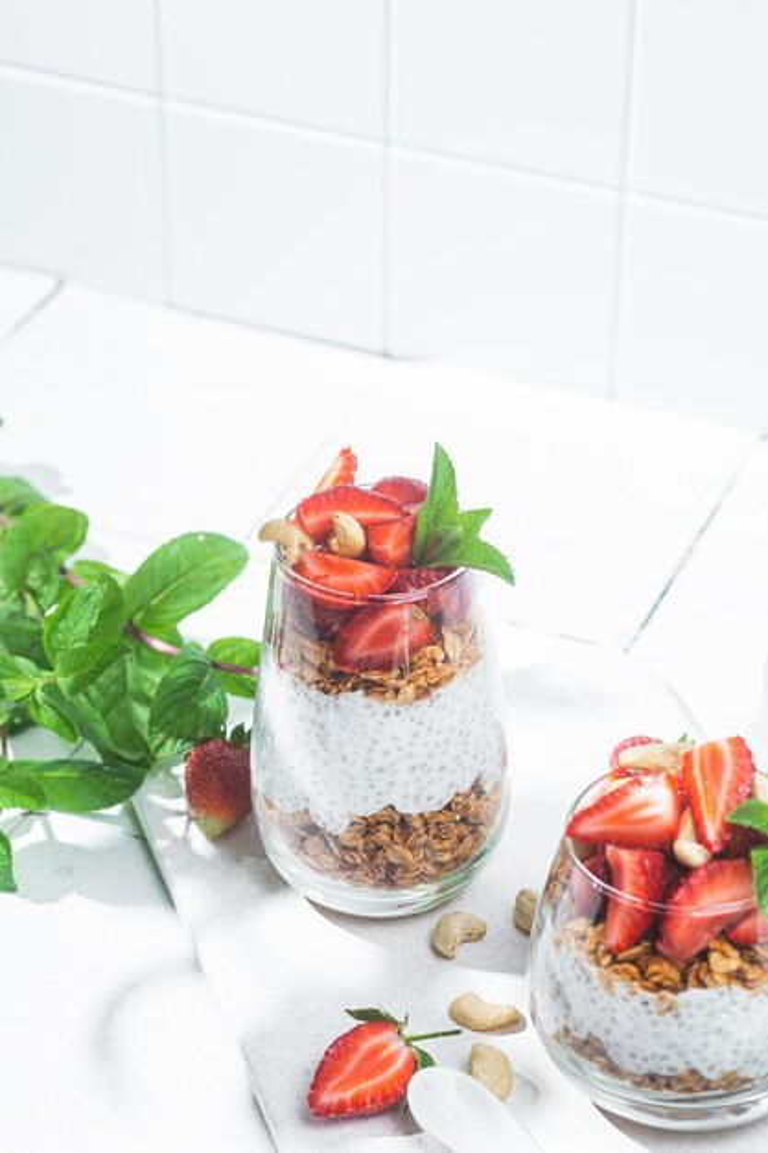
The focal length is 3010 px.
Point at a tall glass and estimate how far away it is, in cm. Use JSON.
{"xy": [378, 745], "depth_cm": 93.9}
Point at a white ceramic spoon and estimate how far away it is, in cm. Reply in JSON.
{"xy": [465, 1115], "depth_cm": 89.9}
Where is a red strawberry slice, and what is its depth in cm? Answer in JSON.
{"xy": [630, 815], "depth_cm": 87.8}
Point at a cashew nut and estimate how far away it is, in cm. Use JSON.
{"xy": [481, 1013], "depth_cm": 94.2}
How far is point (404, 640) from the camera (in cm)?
92.1
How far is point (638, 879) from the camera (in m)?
0.87
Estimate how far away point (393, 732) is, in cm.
93.7
